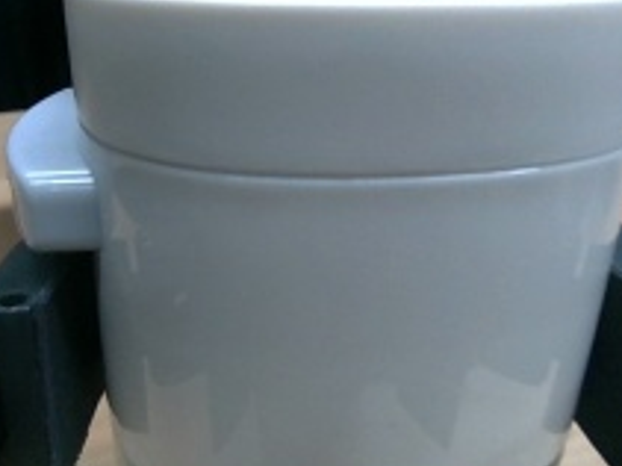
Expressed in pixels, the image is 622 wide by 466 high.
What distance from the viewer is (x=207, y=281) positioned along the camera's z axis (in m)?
0.062

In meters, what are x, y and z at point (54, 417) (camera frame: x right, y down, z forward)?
(-0.030, 0.021, 0.073)

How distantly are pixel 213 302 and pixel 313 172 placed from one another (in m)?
0.017

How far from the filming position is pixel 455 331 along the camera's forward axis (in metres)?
0.066

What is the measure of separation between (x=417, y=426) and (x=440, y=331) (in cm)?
1.1

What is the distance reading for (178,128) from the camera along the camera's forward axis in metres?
0.056

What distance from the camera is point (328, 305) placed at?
0.062 m

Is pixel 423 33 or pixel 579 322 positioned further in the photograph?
pixel 579 322

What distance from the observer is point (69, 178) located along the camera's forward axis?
67 millimetres

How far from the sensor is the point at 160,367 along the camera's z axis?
0.070 metres

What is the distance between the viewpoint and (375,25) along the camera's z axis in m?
0.051

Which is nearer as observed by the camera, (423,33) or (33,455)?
(423,33)

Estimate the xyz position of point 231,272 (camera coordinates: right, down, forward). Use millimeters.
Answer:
(-8, 4, 61)

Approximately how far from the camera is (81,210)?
68 mm

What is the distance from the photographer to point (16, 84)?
1912mm

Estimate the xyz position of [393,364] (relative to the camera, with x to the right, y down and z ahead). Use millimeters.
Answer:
(8, 13, 65)
